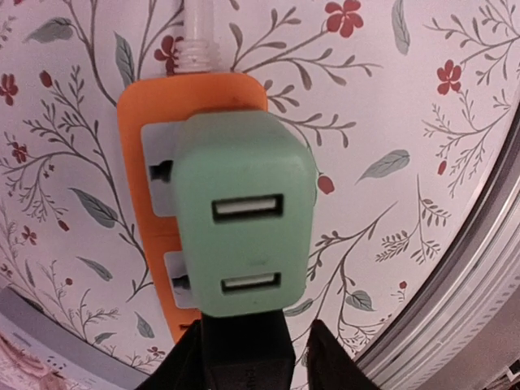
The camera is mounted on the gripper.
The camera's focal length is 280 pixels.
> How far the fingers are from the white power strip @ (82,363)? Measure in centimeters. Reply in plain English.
Looks like 18.7 cm.
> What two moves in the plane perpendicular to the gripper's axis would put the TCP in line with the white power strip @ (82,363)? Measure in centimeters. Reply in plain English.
You'd move 14.6 cm to the left and 11.4 cm down.
